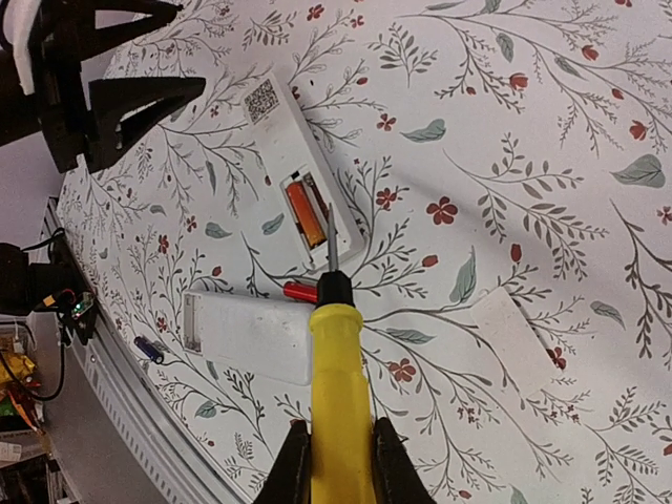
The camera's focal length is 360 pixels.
<question>If you measured from the camera, would the point at (x=103, y=281) or the point at (x=261, y=404) be closer?</question>
<answer>the point at (x=261, y=404)</answer>
<question>What depth would a depth sensor at the camera report for the point at (x=471, y=319), in inches?</question>
<answer>7.3 in</answer>
<question>As seen in the photo, which lies farther from the camera: the point at (x=413, y=318) or the point at (x=138, y=314)?</question>
<answer>the point at (x=138, y=314)</answer>
<question>Please verify whether the lens is less than 4 in from the point at (x=532, y=84). Write 1 for yes and 0 for no.</question>
<answer>0</answer>
